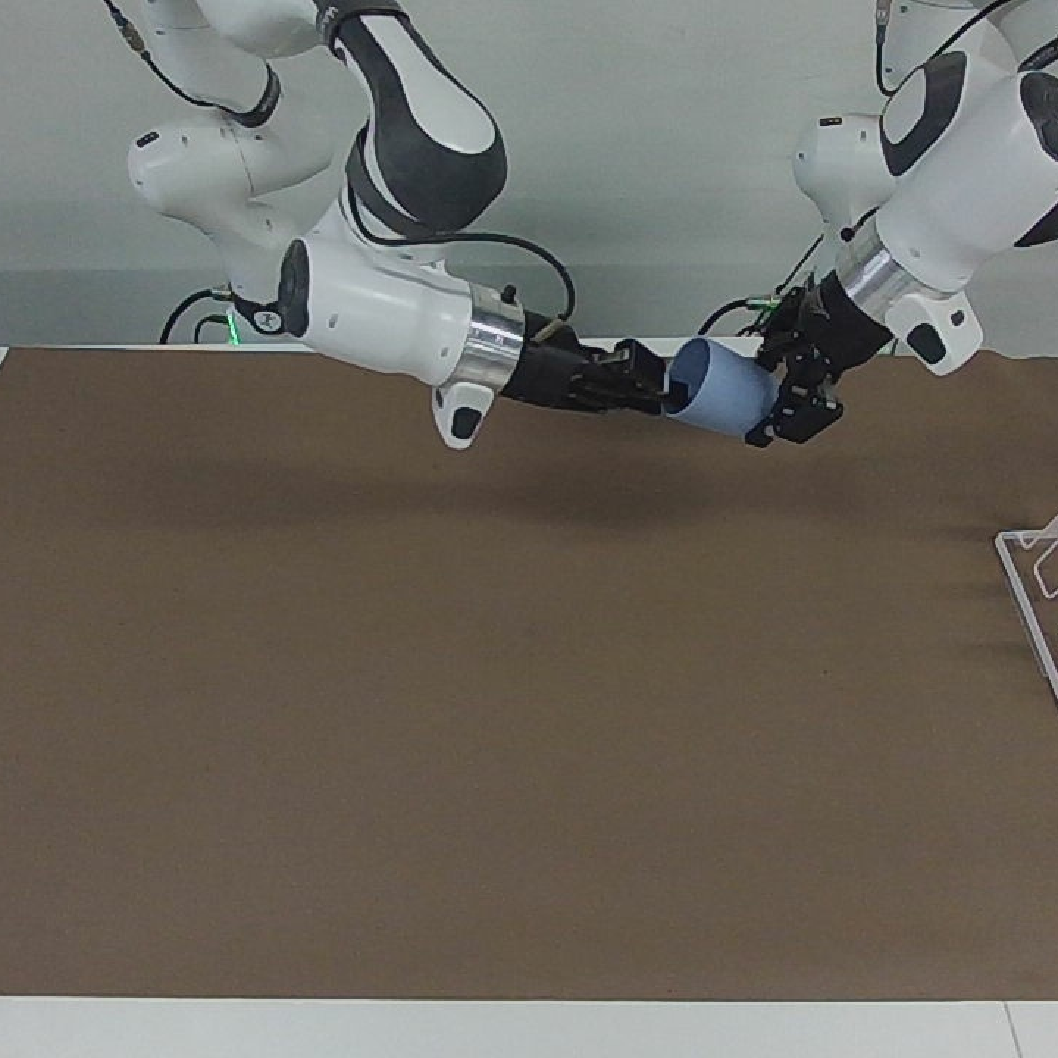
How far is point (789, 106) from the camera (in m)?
1.62
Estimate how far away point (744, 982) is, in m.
0.79
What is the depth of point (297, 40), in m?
0.73
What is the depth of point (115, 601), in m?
1.00
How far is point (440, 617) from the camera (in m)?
1.00
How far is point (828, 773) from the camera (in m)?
0.90
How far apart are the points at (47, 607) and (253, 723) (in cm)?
28.4
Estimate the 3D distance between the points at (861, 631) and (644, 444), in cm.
34.8
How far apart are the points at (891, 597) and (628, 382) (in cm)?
43.8
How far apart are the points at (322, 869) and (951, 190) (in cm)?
76.6
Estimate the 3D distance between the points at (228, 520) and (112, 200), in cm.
101.5
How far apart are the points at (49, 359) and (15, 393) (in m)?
0.07
